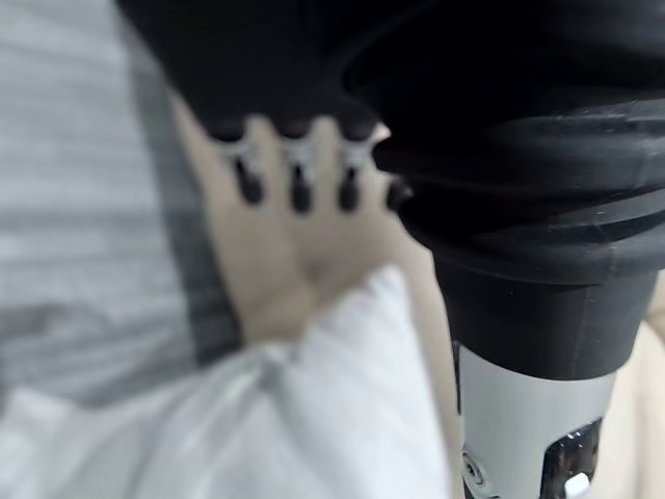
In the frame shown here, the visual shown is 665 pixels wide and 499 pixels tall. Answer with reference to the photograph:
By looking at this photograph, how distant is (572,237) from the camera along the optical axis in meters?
0.064

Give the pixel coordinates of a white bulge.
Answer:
(312,416)

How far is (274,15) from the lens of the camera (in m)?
0.065

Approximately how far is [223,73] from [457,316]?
3.44 inches

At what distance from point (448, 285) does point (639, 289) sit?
0.044m

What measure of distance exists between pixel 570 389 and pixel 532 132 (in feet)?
0.225

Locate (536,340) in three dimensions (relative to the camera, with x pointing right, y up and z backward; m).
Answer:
(0.049, -0.018, -0.081)

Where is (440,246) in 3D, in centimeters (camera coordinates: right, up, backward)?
(2.3, 0.5, -7.6)

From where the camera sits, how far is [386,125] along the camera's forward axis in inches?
2.96

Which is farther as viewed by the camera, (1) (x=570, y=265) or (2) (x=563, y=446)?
(2) (x=563, y=446)

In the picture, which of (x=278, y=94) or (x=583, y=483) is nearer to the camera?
(x=278, y=94)

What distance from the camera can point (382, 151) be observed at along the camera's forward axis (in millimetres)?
76

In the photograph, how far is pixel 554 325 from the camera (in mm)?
78

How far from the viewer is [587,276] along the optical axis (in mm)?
65

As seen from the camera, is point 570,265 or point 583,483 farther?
point 583,483

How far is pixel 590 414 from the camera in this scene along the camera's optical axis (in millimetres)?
90

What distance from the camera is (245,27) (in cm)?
6.4

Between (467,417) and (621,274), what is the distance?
2.58 inches
